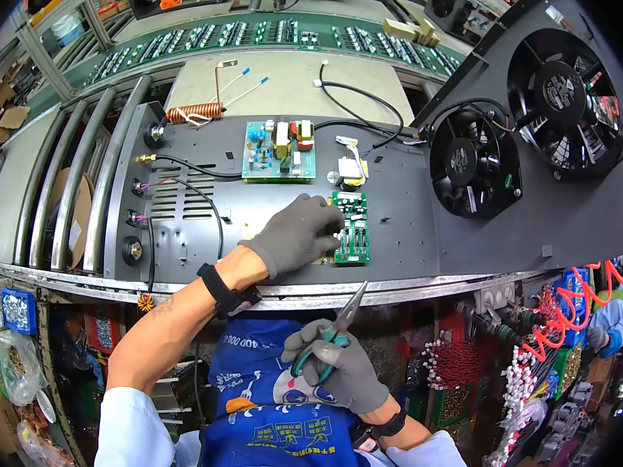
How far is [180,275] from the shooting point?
353 mm

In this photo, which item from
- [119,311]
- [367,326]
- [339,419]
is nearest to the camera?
[339,419]

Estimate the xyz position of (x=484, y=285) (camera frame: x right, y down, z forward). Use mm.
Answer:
(387, 113, 421)

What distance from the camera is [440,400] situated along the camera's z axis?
0.67 metres

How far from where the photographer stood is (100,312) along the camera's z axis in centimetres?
58.6

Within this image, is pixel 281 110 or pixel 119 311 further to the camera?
pixel 119 311

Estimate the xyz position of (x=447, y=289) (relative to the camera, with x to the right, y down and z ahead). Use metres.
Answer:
(0.266, 0.106, 0.402)

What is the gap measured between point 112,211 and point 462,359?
3.280 ft

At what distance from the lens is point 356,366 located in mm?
246

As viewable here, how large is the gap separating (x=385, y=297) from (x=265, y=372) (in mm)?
257

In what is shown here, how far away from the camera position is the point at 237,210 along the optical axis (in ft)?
1.25

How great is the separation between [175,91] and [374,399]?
743 mm

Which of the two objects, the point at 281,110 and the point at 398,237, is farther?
the point at 281,110

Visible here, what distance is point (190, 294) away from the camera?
0.25m

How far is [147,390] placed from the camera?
200 mm

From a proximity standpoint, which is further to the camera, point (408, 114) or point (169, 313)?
point (408, 114)

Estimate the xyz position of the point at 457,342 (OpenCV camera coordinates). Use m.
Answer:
(0.521, 0.380, 0.664)

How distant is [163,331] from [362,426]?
1.002ft

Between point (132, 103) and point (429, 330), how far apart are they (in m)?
1.37

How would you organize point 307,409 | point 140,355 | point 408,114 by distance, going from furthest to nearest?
point 408,114 → point 307,409 → point 140,355

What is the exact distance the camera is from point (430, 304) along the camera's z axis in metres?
0.92

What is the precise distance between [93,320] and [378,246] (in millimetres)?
964

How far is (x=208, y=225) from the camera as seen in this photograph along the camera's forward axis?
14.54 inches
